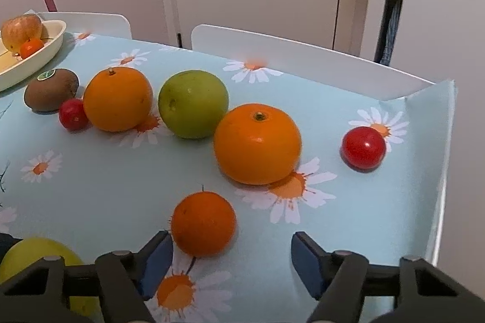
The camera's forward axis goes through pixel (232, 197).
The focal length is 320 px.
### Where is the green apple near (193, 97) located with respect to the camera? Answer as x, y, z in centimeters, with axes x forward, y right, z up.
22.1, -2.5, 4.8

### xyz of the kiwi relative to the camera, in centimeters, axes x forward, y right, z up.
27.2, -17.6, 7.7

